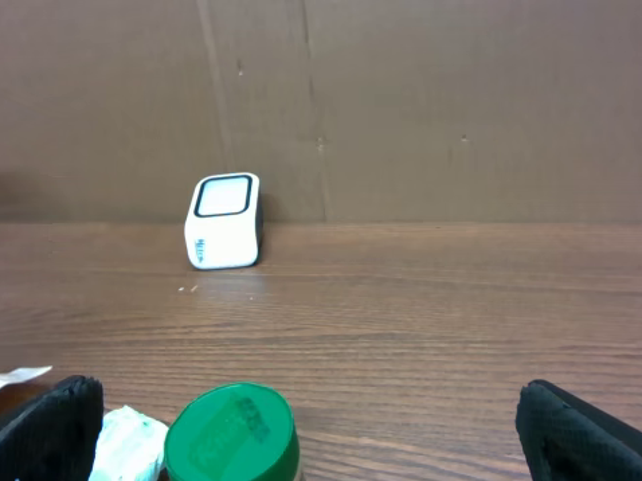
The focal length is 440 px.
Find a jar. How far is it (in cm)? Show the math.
Position in the image: (230, 444)
Edges: (167, 433), (296, 433)
Apparent span = 296 - 167 = 129 px
Actual span: about 6.6 cm
Distance = focal length * actual span / apparent span = 440 * 6.6 / 129 = 22.5 cm
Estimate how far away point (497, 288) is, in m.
0.45
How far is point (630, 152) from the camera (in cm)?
51.4
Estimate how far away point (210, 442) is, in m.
0.21
